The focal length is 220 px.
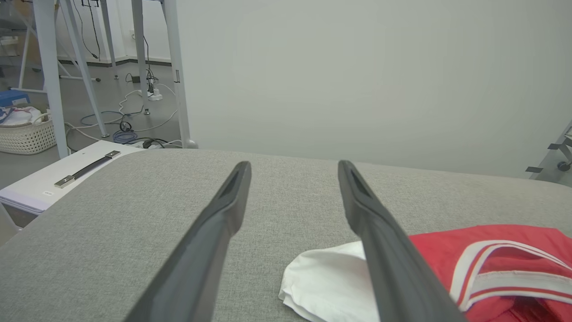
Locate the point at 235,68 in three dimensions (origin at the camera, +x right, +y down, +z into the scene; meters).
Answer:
(-0.133, -0.246, 0.573)

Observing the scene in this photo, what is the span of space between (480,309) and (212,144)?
68.2cm

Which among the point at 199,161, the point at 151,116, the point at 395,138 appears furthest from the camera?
the point at 151,116

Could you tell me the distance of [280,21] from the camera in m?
0.510

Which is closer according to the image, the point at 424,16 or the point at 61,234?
the point at 61,234

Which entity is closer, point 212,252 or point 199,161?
point 212,252

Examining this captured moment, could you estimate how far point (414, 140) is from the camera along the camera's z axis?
2.195ft

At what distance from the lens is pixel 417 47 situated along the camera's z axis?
0.530 m

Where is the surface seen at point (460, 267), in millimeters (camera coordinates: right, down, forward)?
(165, 101, 205)

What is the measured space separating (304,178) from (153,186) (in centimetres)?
23.4

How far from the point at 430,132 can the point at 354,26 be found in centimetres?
38.6

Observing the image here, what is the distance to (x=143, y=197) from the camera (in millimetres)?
306

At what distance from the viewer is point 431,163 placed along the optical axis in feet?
2.329

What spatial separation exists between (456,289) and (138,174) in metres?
0.433

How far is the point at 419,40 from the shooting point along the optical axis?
0.521m

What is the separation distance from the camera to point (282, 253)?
24.7 centimetres

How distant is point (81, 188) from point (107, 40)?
242.9 cm

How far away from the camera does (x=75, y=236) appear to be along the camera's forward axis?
24.7 centimetres

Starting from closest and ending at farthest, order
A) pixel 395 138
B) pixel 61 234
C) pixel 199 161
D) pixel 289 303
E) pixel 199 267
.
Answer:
1. pixel 199 267
2. pixel 289 303
3. pixel 61 234
4. pixel 199 161
5. pixel 395 138

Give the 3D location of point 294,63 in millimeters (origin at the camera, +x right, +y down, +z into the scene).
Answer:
(22, -251, 561)

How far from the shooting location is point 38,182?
0.559 meters

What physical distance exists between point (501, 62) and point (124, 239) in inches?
34.25

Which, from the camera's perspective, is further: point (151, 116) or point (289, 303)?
point (151, 116)
